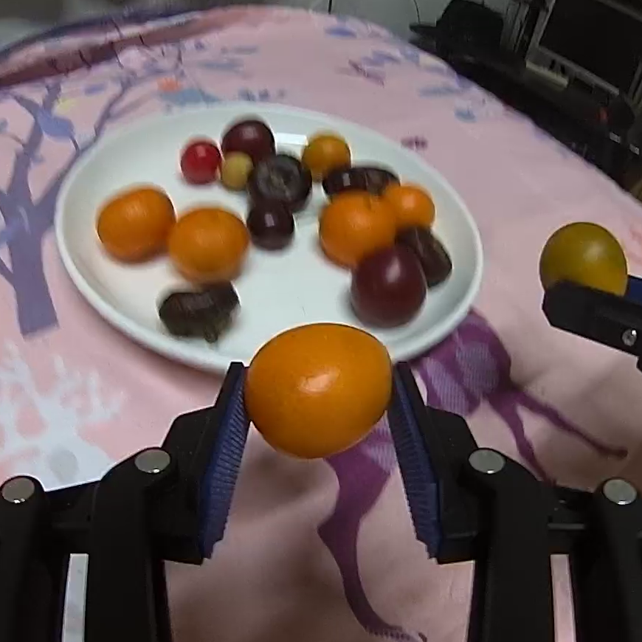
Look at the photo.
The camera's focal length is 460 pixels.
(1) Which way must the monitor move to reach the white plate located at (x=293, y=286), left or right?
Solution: left
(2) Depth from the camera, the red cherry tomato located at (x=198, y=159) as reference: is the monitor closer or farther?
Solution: farther
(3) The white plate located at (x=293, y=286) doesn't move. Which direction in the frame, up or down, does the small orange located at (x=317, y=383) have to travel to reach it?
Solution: up
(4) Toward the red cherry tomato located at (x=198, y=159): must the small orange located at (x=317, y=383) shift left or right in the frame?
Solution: left
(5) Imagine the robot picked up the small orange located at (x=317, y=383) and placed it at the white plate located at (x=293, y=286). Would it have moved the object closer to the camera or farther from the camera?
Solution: farther
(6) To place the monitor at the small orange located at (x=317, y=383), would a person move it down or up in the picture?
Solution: down
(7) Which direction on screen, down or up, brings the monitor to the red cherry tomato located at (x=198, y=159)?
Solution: down
